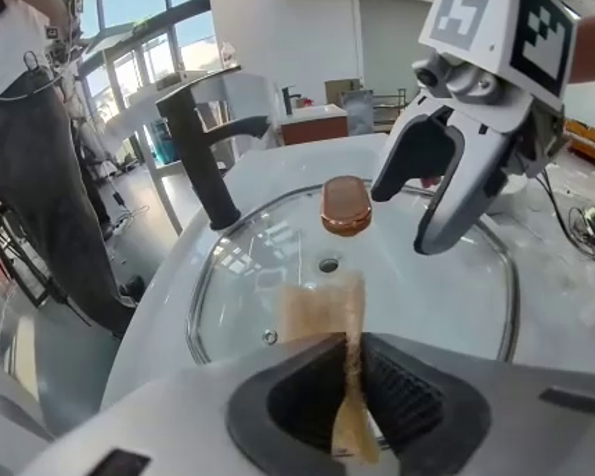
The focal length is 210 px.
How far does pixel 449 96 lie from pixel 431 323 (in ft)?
0.57

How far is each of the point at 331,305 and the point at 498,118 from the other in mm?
144

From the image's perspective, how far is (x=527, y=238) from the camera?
0.93m

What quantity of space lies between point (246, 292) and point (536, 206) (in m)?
2.30

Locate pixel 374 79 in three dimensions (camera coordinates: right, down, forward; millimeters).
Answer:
(1261, -2910, 2967)

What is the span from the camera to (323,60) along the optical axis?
2801mm

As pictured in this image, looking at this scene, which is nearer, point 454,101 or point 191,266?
point 454,101

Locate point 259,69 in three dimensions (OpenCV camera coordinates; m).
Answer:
(-0.780, -2.788, 2.930)

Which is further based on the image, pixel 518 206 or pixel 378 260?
pixel 518 206

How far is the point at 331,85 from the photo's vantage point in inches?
119.82

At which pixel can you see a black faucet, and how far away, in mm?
[199,155], 240 mm

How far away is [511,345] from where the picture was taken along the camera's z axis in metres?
0.09

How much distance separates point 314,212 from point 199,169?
158mm

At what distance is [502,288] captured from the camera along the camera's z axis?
0.393ft

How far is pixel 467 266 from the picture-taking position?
0.15 m

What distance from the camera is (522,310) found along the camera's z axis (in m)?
0.10

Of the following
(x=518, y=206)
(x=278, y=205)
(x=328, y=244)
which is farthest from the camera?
(x=518, y=206)

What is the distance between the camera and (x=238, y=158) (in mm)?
833
